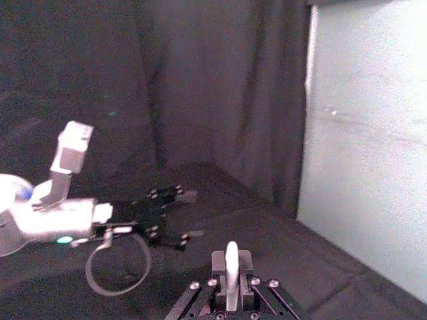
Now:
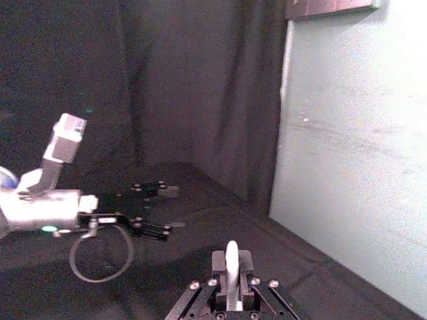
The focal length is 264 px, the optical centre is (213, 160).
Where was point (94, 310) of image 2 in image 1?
out of view
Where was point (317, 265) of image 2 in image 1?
[353, 275]
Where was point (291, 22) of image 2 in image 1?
[314, 8]
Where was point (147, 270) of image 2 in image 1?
[167, 280]
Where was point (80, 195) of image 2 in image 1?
[95, 203]
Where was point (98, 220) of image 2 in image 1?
[113, 230]
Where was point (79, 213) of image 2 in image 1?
[93, 223]
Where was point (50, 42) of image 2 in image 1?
[67, 48]
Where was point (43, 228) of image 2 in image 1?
[59, 239]
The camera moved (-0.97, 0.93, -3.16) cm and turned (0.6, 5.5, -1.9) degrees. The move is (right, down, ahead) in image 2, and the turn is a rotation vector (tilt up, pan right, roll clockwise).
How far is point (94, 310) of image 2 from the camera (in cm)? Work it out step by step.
In image 1: out of view, so can't triangulate
Estimated depth ≈ 37.2 cm
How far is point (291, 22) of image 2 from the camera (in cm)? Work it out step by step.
In image 1: (314, 8)
Lens distortion: small
With the camera's turn undone = (314, 8) rotated by (-0.6, -5.5, 1.9) degrees = (290, 19)
Disparity in y = 19 - 22 = -3 px, too small to triangulate
Estimated depth ≈ 82.3 cm
